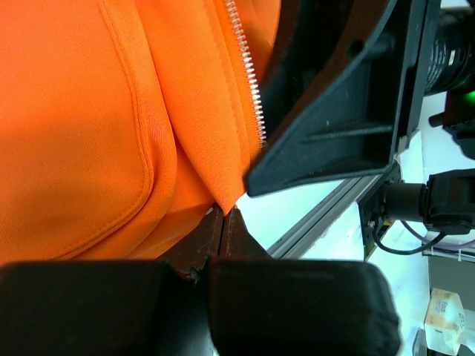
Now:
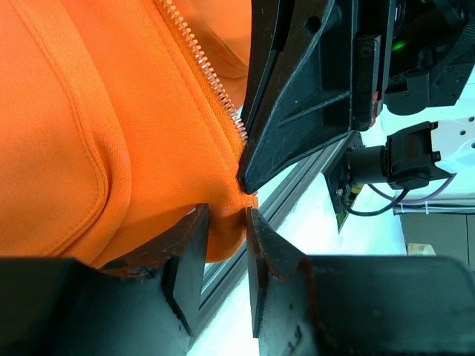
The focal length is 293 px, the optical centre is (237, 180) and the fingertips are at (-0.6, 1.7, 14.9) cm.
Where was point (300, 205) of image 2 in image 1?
[330, 232]
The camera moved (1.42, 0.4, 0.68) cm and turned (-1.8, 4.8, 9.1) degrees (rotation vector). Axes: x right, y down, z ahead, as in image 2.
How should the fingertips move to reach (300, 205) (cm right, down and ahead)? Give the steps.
Match in image 1: (330, 232)
Lens distortion: small
Without the rotation = (330, 232) rotated by (1.8, -4.8, -9.1) degrees = (309, 208)
Parallax in x = 309 − 300 = 9 px, too small to triangulate
Estimated depth ≈ 37.4 cm
Right of the camera = (x − centre x) × depth / focal length = (300 − 237) × 37.4 / 293 = 8.0 cm
Down from the camera = (y − centre y) × depth / focal length = (205 − 180) × 37.4 / 293 = 3.2 cm
Offset = (right, down, depth) − fingertips = (8.0, 3.2, 37.4) − (-0.6, 1.7, 14.9) = (8.6, 1.5, 22.5) cm
Between the fingers? no
